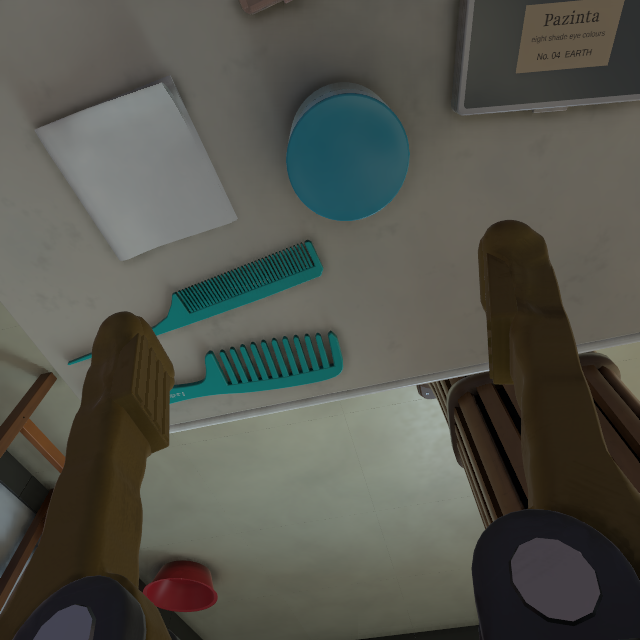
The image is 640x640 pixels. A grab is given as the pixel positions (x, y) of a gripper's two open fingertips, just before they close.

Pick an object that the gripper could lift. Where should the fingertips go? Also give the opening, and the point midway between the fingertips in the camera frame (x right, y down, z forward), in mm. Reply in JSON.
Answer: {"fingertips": [[272, 170], [418, 122]], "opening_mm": 82, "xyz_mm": [13, -94, 232]}

